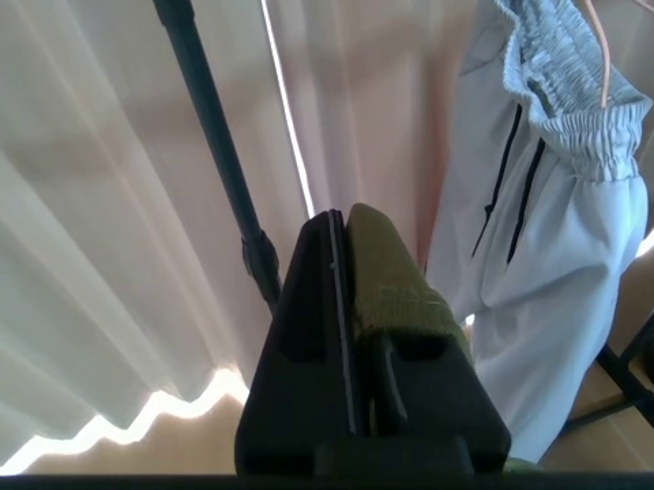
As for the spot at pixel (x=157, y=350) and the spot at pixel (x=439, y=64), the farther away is the spot at pixel (x=157, y=350).
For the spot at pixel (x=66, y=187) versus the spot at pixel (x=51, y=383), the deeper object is the spot at pixel (x=51, y=383).
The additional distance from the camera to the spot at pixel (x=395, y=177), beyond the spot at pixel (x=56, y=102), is 261 mm.
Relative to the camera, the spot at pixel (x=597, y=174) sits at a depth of 254 mm.
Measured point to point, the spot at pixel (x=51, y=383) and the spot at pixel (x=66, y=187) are 501 mm apart.
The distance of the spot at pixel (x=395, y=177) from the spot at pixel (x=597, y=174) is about 513 mm.
